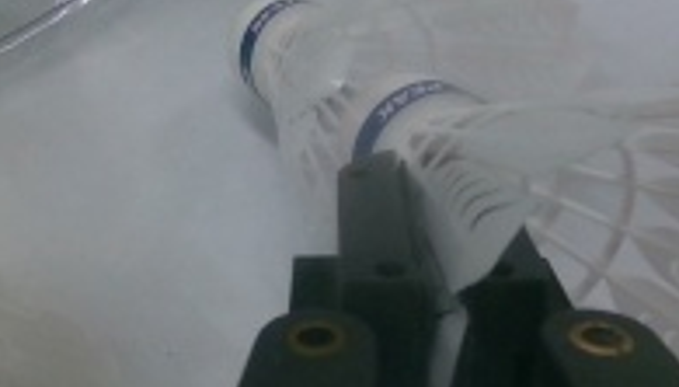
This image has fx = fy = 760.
Prompt: is point x=203, y=186 nearer to camera compared to point x=656, y=221
Response: No.

Prompt: Which has the lower depth value, point x=398, y=245 or point x=673, y=162?
Response: Point x=398, y=245.

Prompt: Find the distance between point x=154, y=78 and the camera. (Unit: metres)
Response: 0.205 m.

Prompt: Find the distance between point x=638, y=210 and the camera. (Unit: metres)
Response: 0.121 m.

Prompt: How far off is point x=586, y=238 from whoever took this picture? (Unit: metres)
Response: 0.121 m.

